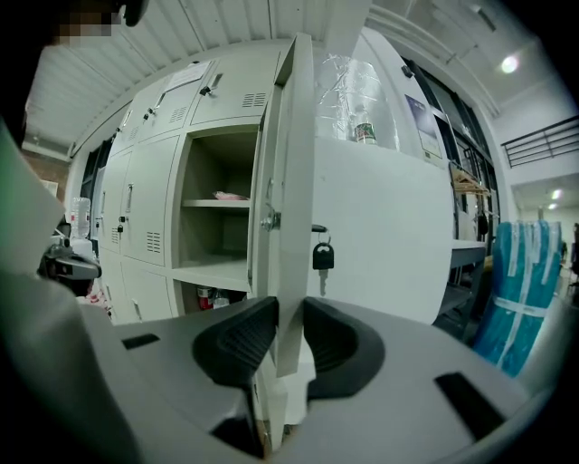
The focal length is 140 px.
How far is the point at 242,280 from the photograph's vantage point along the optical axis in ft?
1.05

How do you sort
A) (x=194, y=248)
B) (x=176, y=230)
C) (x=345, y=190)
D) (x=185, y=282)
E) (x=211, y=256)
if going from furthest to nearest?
(x=211, y=256) → (x=194, y=248) → (x=185, y=282) → (x=176, y=230) → (x=345, y=190)

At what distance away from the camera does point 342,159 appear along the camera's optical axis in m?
0.25

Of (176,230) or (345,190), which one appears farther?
(176,230)

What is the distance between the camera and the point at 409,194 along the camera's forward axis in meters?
0.25

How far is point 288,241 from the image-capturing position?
4.01 inches

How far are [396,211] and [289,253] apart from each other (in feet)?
0.94

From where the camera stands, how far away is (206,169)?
0.48 meters

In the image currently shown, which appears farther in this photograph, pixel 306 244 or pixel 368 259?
pixel 368 259

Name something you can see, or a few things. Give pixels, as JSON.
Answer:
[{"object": "key", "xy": [323, 256]}]

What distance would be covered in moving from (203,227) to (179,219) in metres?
0.16

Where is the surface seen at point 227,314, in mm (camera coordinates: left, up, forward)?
(35, -48, 67)

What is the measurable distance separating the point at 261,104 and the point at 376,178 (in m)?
0.38

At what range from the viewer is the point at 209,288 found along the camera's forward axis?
46.8cm

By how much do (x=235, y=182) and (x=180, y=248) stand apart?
18.78 inches

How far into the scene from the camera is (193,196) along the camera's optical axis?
16.32 inches

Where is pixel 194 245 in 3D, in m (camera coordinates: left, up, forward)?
(0.351, -0.057, 0.445)

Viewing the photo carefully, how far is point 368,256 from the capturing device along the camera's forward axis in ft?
0.84
